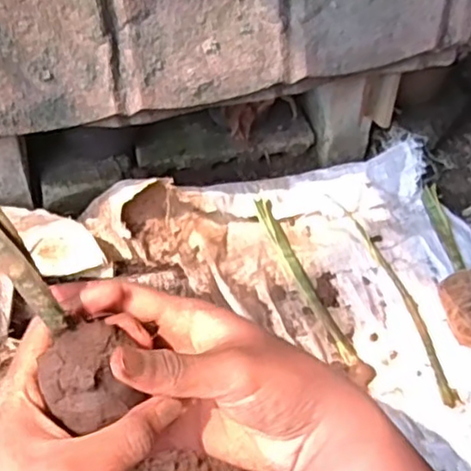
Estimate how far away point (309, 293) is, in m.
0.851
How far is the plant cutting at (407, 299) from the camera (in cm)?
86.7
